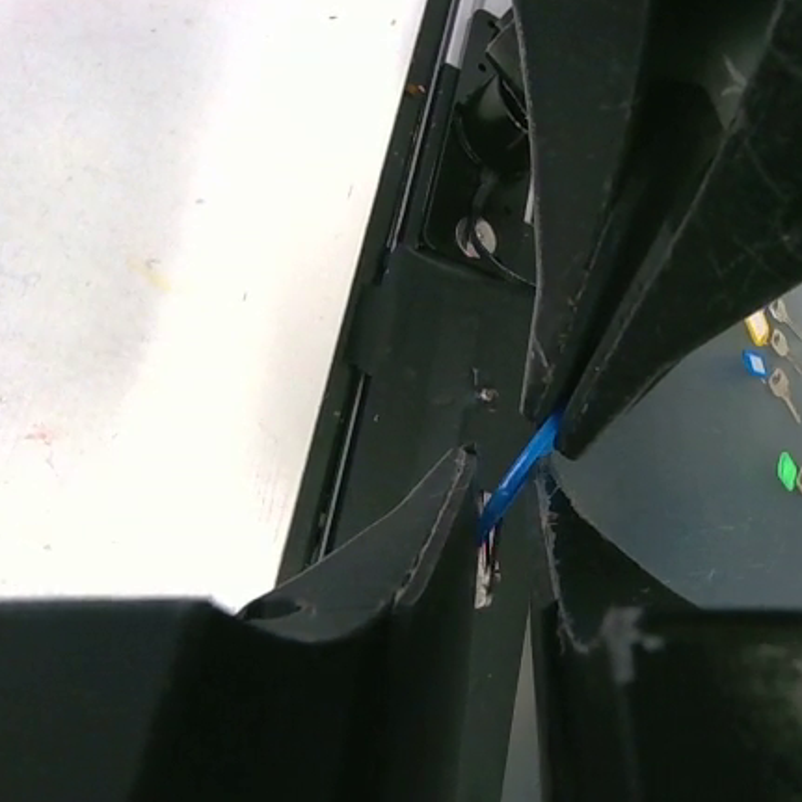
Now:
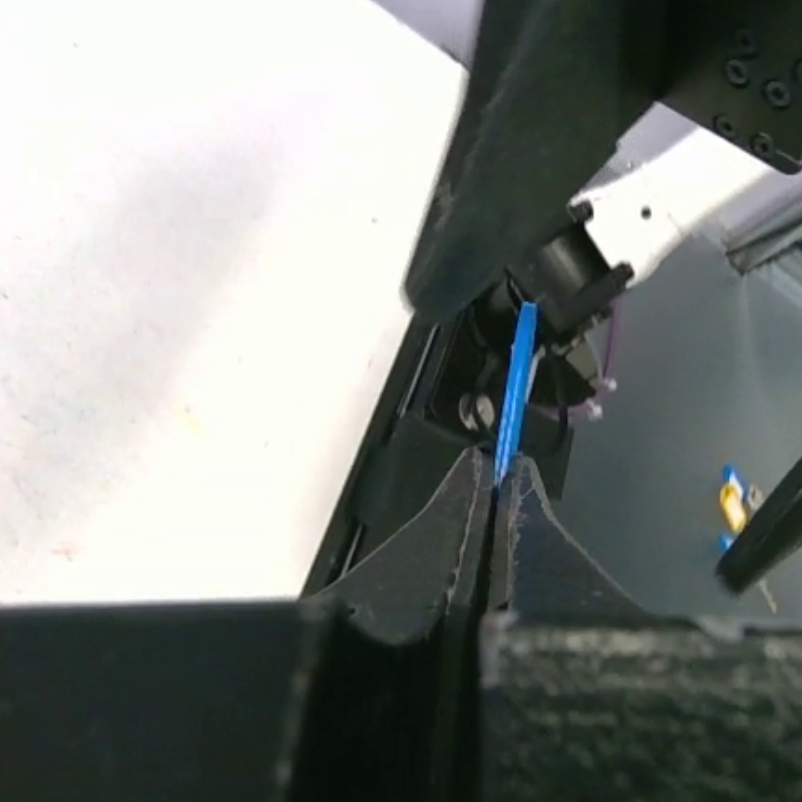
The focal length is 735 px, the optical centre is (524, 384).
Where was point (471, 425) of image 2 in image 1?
[471, 253]
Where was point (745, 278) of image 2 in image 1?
hidden
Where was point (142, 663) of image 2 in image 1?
on the gripper
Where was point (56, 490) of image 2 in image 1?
[15, 369]
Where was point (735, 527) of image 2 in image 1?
[758, 341]
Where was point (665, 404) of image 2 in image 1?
hidden
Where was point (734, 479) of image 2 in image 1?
hidden
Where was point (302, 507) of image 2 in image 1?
[296, 361]
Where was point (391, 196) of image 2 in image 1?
out of view
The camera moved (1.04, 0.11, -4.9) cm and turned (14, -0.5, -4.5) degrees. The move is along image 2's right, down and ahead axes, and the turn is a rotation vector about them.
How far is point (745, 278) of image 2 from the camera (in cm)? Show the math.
In image 1: hidden, so can't triangulate
Depth ~ 82.3 cm
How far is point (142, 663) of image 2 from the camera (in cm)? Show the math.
In image 1: it moves with the camera, so can't triangulate
Depth ~ 3.2 cm
